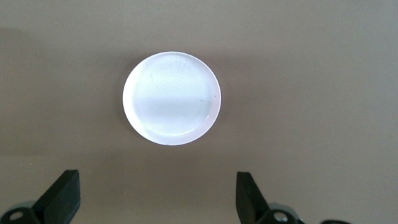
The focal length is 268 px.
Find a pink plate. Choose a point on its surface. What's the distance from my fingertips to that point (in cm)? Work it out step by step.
Where the fingertips would meet: pixel (160, 177), depth ~ 16.4 cm
Pink plate: pixel (171, 96), depth ~ 51.9 cm
Ahead = object depth - fingertip depth = 51.9 - 16.4 = 35.5 cm
Right of the fingertips ~ -0.4 cm
Down from the fingertips ~ -2.8 cm
Straight-line distance = sqrt(ahead**2 + right**2 + down**2) = sqrt(35.5**2 + (-0.4)**2 + (-2.8)**2) = 35.6 cm
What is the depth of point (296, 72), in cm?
51.3
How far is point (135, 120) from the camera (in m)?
0.520
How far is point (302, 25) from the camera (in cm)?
49.2
